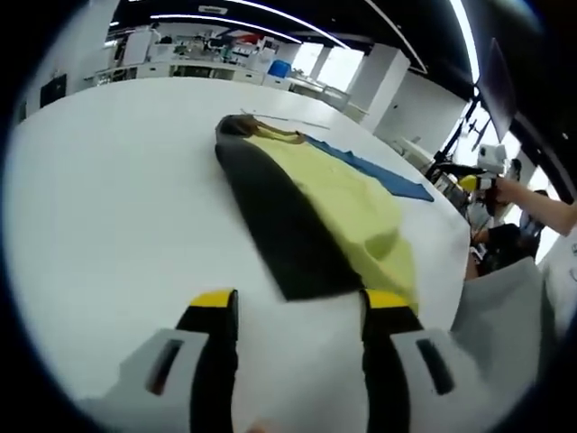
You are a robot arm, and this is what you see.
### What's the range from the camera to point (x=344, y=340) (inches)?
Maybe 4.9 in.

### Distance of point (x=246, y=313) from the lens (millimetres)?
The depth is 119 mm.

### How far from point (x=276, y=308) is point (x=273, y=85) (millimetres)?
Looks like 2624 mm.

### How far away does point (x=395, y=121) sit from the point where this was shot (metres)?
I'd estimate 4.270 m.

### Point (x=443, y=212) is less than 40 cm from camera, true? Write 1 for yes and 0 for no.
0

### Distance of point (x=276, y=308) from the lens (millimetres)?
Close to 130 mm.

